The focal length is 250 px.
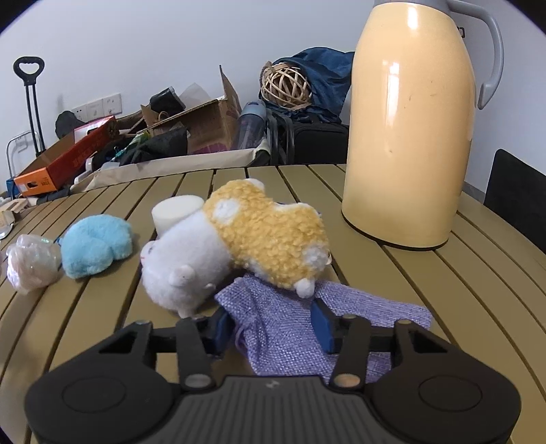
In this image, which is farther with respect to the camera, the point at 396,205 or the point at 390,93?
the point at 396,205

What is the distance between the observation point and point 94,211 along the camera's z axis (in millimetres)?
342

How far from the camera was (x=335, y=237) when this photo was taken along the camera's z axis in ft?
0.842

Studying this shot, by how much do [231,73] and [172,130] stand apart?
51.9 centimetres

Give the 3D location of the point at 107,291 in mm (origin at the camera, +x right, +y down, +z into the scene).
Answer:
(-150, 41, 190)

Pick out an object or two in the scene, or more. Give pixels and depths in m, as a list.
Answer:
- white-and-yellow plush [239, 243]: 0.166 m

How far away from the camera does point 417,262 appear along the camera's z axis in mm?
219

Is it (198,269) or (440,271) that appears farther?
(440,271)

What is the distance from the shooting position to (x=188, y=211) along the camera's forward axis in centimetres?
25.5

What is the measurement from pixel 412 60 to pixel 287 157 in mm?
343

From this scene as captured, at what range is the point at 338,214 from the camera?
30.0 centimetres

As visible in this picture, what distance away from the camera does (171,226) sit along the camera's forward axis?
0.249 meters

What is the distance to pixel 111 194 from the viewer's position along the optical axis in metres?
0.403

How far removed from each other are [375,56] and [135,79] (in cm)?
100.4

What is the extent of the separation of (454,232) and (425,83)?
19.3 centimetres

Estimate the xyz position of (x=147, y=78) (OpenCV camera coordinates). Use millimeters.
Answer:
(-510, -670, 758)

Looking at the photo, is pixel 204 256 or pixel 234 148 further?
pixel 234 148

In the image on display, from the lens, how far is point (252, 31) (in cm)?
72.5
